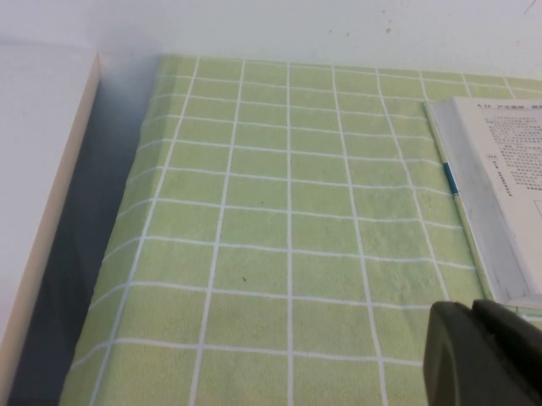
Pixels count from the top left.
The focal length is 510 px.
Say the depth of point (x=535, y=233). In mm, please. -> Roughly 373 millimeters from the viewpoint.
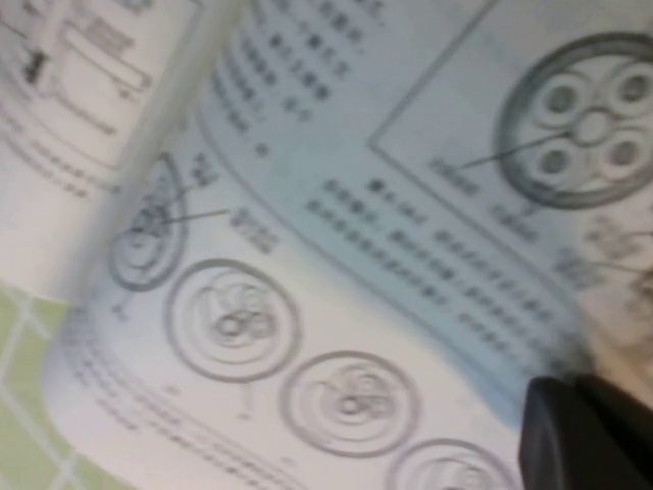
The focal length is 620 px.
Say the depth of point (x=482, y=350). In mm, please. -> Roughly 121 millimeters from the viewpoint.
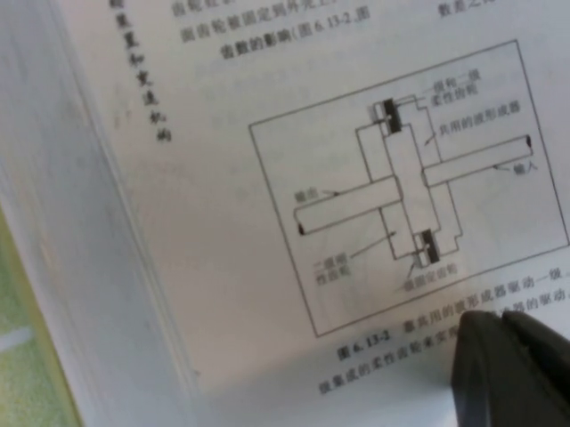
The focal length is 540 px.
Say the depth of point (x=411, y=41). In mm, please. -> Roughly 116 millimeters from the viewpoint.
